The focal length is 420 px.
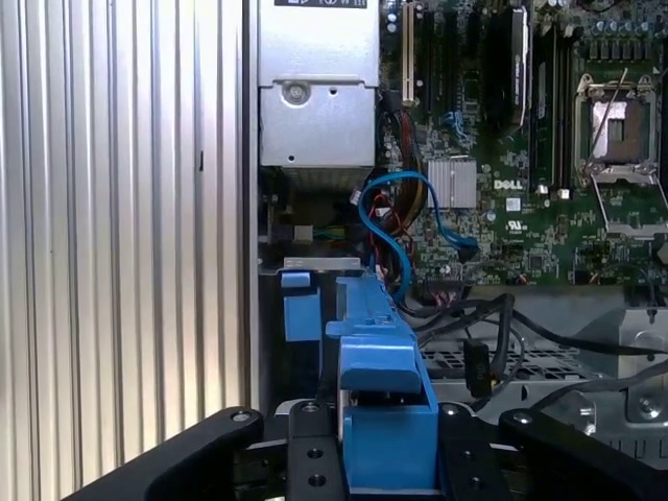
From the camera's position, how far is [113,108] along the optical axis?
37.4cm

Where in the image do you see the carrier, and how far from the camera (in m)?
(381,365), 0.107 m

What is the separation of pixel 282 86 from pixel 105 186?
9.39 inches

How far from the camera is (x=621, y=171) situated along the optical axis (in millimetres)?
371

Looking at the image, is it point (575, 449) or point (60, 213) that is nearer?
point (575, 449)

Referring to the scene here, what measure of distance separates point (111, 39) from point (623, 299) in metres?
0.539

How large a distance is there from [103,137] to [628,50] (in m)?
0.482

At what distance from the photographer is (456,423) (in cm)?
11.2

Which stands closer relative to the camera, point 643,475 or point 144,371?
point 643,475

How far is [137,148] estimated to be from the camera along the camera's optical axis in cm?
37.6

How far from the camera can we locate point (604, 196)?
37.9cm

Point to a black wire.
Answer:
[475, 365]

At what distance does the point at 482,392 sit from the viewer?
0.589 ft

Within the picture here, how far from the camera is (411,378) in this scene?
0.348 feet

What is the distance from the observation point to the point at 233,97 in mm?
380

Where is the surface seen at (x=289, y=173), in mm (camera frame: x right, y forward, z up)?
(-26, 250, 50)

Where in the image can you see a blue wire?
(376, 227)

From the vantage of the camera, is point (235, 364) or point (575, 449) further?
point (235, 364)

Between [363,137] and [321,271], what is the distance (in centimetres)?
7.8

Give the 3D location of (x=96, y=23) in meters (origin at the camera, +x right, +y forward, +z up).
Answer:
(-0.215, 0.371, 0.211)
